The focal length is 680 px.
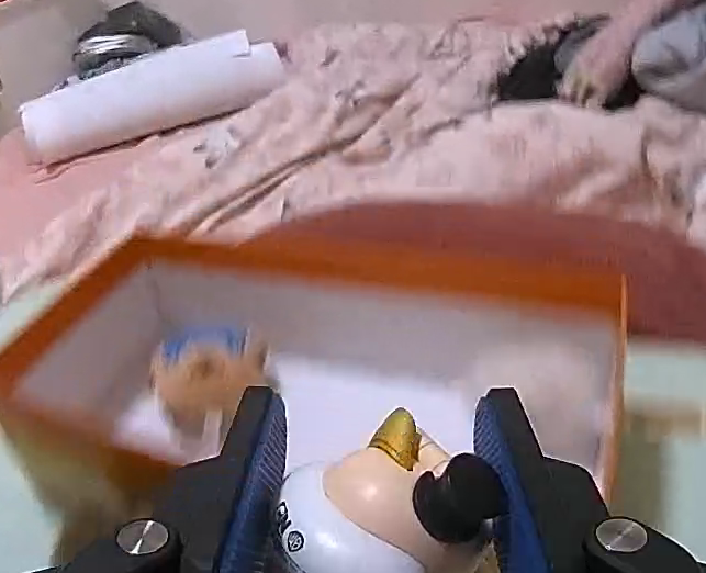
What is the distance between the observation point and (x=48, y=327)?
0.282m

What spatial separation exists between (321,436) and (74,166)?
1.005m

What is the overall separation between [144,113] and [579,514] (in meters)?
1.213

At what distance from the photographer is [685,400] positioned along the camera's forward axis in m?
0.282

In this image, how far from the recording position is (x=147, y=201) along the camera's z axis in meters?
0.803

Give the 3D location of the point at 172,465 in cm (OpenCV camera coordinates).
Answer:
(-5.5, 5.5, 19.7)

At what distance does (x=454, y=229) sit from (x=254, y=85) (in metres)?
0.902

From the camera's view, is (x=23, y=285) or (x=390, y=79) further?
(x=390, y=79)

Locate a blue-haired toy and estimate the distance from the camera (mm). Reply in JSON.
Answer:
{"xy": [208, 370], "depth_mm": 294}

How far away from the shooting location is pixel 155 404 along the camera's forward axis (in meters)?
0.323

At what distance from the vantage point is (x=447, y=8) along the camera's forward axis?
4.330 feet

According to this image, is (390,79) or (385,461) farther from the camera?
(390,79)

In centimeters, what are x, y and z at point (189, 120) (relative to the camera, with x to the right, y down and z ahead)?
(-30.5, -30.5, 120.4)

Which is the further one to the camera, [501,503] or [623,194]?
[623,194]

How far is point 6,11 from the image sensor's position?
4.094ft

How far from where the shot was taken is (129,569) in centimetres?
7.2

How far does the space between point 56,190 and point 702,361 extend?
101.3 cm

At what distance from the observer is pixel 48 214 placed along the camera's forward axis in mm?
963
